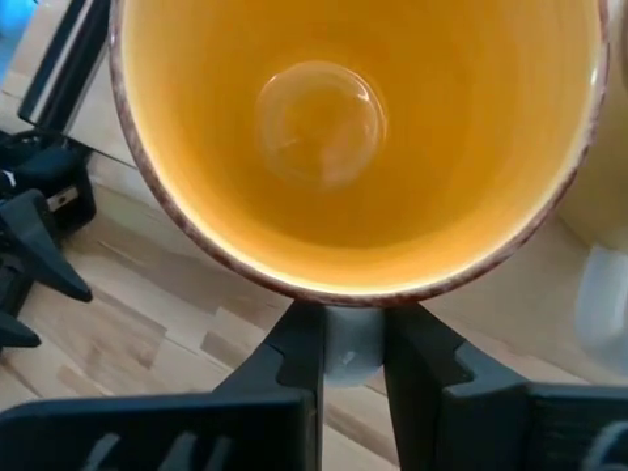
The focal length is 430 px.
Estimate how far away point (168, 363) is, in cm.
40.4
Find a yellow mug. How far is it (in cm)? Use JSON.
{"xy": [356, 131], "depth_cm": 14.2}
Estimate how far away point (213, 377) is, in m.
0.388
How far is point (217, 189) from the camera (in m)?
0.098
